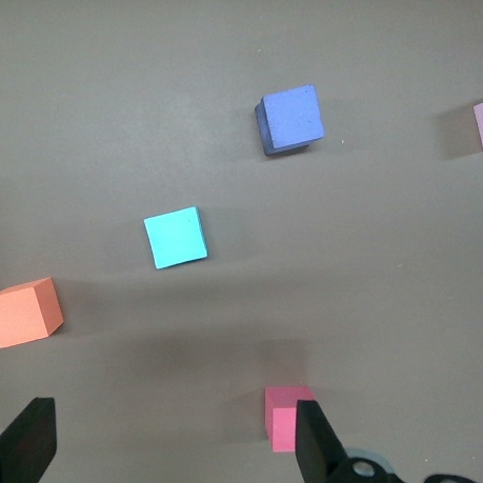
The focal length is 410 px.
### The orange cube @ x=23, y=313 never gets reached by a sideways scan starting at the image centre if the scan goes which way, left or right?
Right

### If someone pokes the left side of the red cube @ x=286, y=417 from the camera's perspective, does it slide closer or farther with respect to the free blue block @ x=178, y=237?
Farther

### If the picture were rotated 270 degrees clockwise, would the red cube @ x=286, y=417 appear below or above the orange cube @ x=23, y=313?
Above

